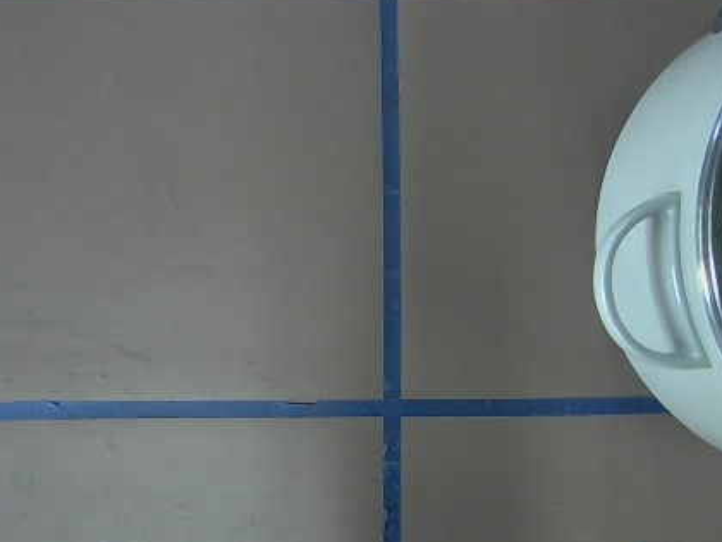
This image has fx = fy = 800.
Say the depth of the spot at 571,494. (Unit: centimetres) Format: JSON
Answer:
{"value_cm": 45.0}
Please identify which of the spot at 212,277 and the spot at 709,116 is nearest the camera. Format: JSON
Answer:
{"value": "spot at 709,116"}
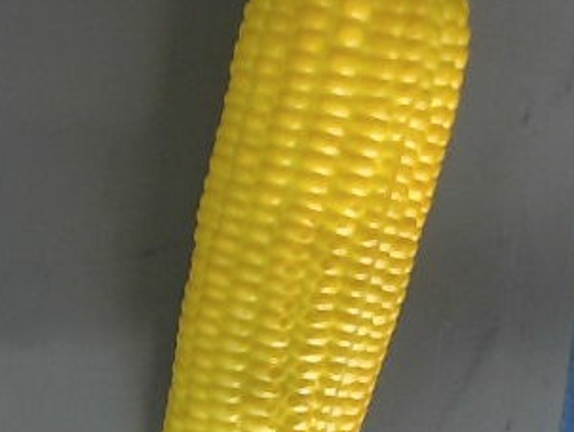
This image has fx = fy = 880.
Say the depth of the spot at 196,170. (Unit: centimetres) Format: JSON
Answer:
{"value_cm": 22.3}
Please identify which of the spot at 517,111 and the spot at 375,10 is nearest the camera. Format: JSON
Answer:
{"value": "spot at 375,10"}
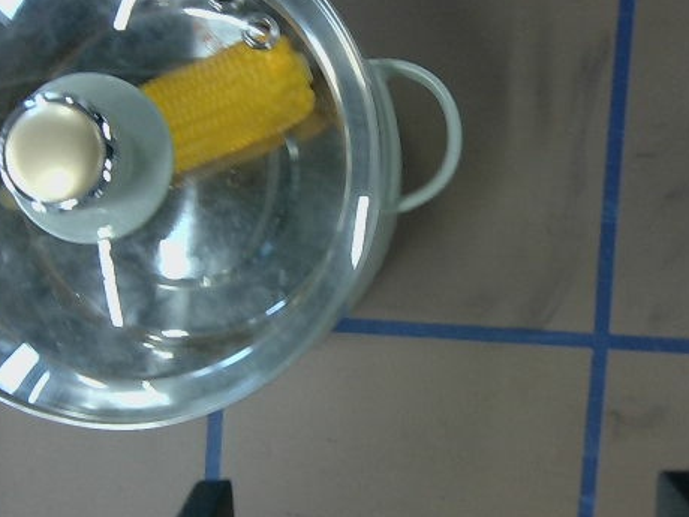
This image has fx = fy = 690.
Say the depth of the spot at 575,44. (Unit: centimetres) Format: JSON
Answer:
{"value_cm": 41.4}
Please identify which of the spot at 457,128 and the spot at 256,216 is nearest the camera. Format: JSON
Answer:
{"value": "spot at 457,128"}
